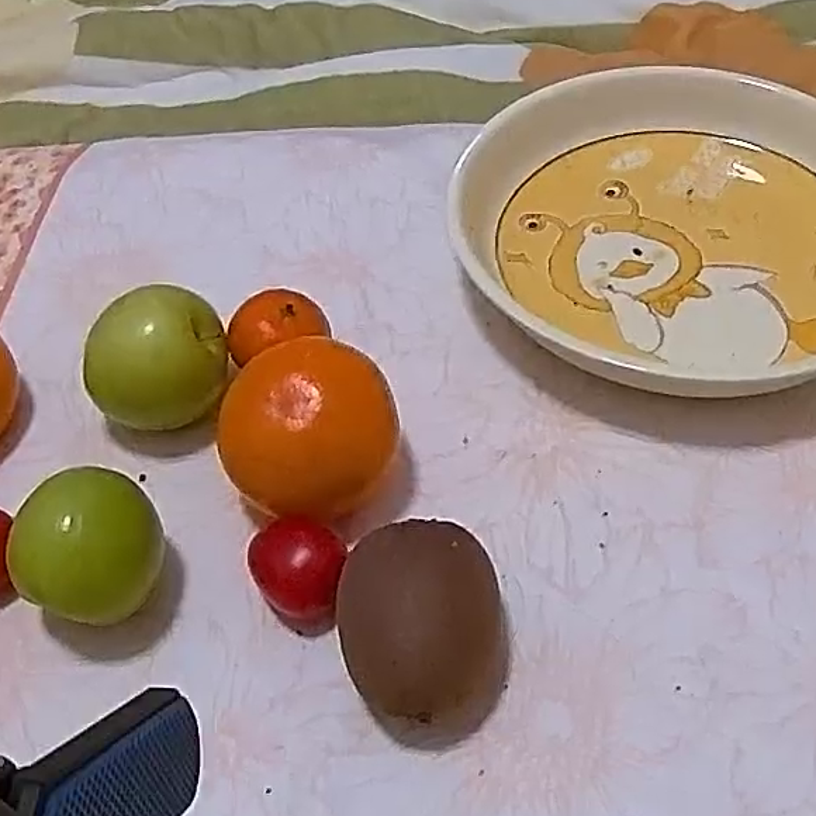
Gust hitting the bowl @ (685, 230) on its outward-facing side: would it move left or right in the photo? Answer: Left.
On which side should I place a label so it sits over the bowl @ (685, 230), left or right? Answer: Right.
